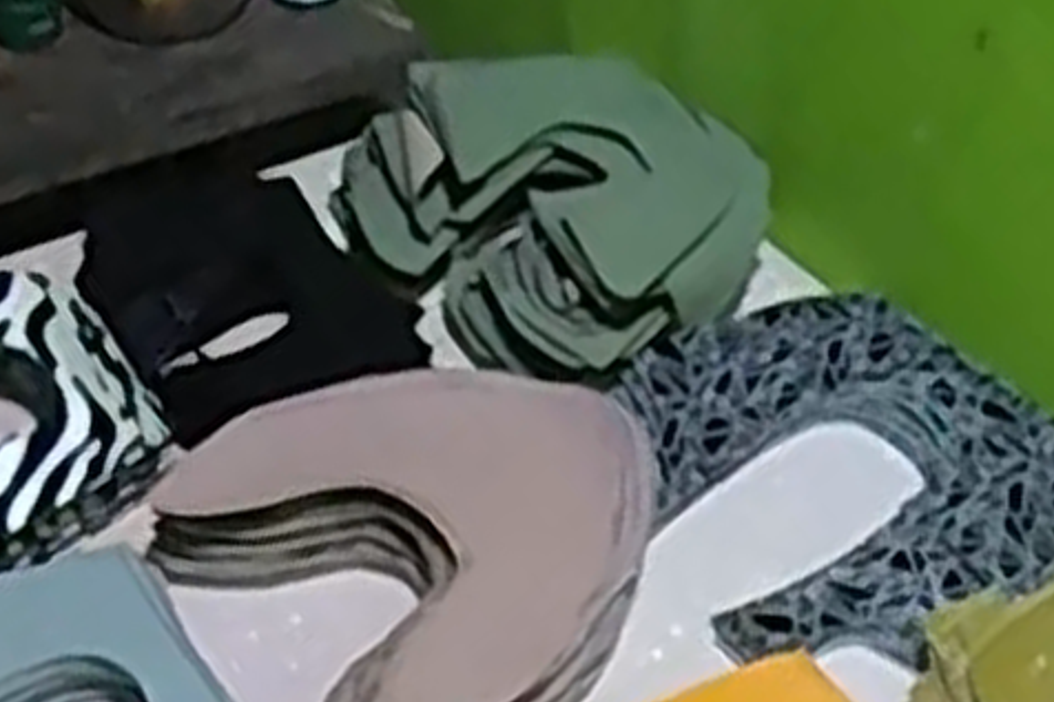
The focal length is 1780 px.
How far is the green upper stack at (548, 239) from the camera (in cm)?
87.4
